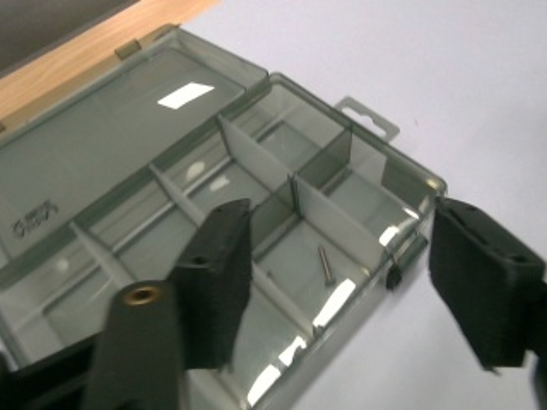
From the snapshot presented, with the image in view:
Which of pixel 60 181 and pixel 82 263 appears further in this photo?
pixel 60 181

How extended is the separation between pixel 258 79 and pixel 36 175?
0.162 metres

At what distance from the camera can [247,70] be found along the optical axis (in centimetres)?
25.4

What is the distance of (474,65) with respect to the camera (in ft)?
0.889

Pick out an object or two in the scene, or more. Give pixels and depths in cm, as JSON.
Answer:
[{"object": "small screw", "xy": [323, 260], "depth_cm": 20.8}]

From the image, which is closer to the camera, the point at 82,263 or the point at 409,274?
the point at 409,274

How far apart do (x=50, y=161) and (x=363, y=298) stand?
22.7cm

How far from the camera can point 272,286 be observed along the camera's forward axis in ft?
0.643

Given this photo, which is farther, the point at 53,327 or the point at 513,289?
the point at 53,327

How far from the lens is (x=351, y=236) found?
7.44 inches

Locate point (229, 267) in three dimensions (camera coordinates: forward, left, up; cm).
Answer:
(8.1, 0.9, -1.4)

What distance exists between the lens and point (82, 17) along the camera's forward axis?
1.424 m

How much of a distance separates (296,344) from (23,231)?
0.166 m

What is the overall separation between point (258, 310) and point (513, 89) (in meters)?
0.238

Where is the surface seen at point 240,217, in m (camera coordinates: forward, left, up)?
(0.096, 0.008, -0.003)

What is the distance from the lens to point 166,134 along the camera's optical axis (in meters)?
0.267

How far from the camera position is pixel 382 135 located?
0.820ft

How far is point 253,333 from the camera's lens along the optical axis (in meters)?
0.195
